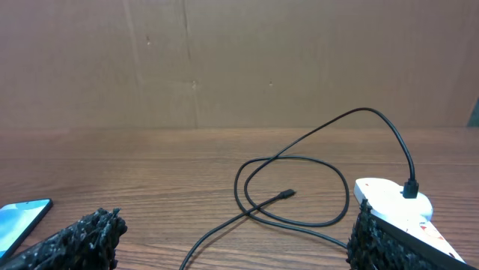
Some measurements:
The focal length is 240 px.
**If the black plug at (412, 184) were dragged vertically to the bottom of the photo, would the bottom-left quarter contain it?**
no

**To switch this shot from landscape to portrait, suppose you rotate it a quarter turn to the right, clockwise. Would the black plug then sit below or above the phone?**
below

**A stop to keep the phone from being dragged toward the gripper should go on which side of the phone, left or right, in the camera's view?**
right

